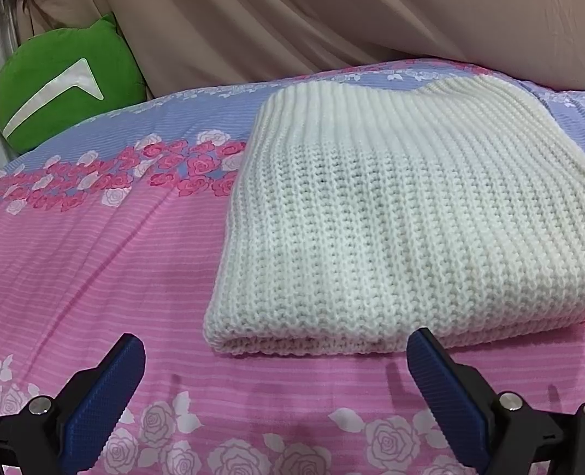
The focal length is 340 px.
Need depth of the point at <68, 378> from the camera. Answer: 14.6 centimetres
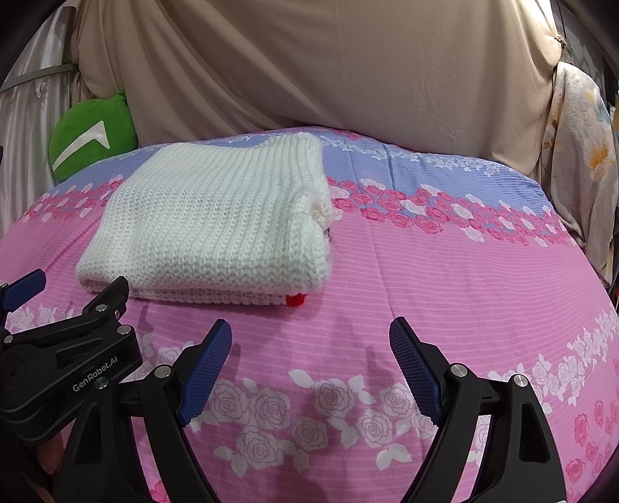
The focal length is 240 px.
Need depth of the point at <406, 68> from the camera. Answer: 36.9 centimetres
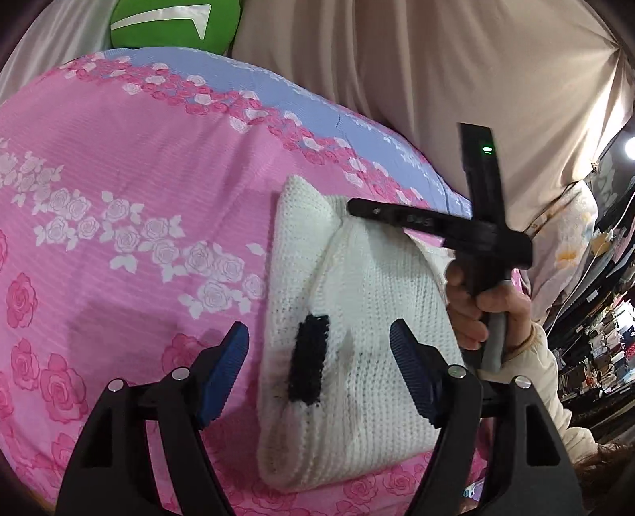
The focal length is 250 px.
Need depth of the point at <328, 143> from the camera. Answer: 39.6 centimetres
